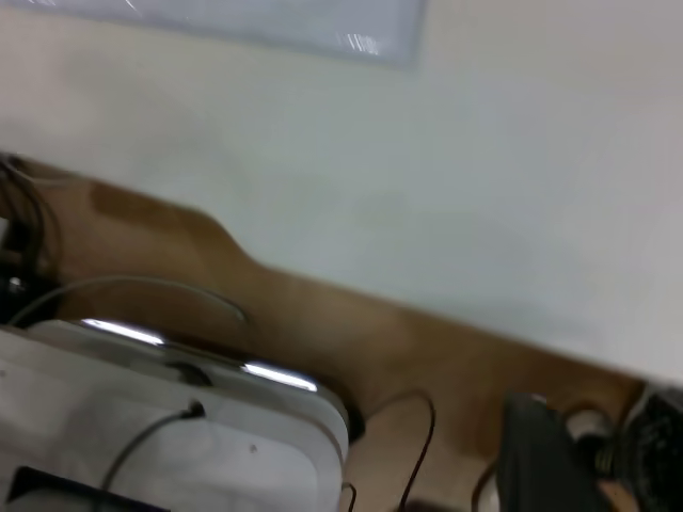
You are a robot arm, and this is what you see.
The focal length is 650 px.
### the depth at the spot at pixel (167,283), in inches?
47.7 inches

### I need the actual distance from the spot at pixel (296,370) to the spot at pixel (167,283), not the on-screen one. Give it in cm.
29.1 centimetres

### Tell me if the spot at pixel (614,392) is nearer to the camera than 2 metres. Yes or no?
yes

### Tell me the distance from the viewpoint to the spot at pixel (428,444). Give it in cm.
117.6 centimetres

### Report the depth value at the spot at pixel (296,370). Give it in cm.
119.7 centimetres

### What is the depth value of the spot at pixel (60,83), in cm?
48.0 centimetres

